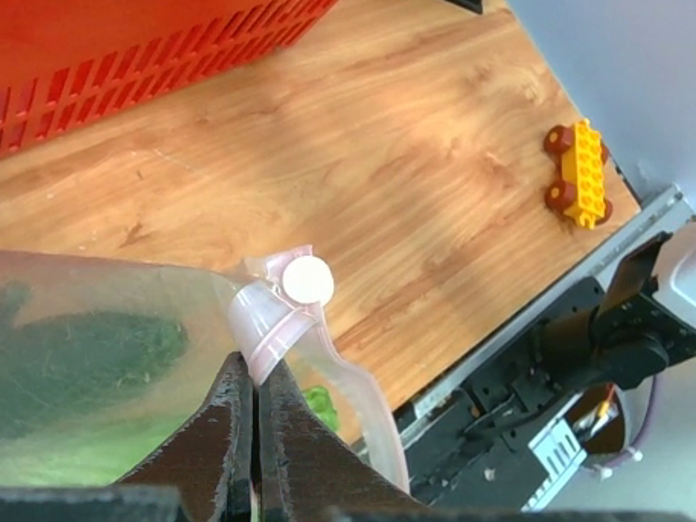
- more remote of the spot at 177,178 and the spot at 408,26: The spot at 408,26.
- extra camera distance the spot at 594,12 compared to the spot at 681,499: 136 mm.
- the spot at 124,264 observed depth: 257 mm.
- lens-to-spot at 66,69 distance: 332 mm.
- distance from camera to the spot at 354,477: 83 mm.
